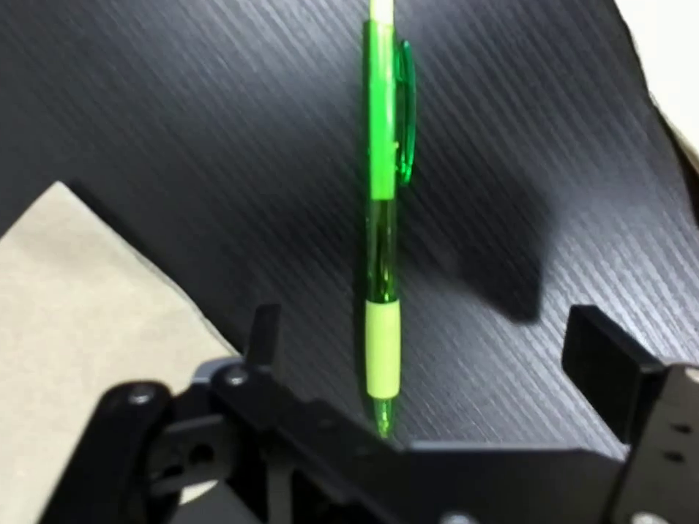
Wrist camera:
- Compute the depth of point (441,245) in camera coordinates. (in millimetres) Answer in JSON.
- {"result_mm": 166}
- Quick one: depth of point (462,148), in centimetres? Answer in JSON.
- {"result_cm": 15.8}
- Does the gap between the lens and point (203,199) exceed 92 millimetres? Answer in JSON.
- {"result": true}
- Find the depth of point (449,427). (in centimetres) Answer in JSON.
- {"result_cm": 18.4}
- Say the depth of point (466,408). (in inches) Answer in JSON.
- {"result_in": 7.2}
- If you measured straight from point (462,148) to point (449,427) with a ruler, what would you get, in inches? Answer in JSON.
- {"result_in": 3.6}
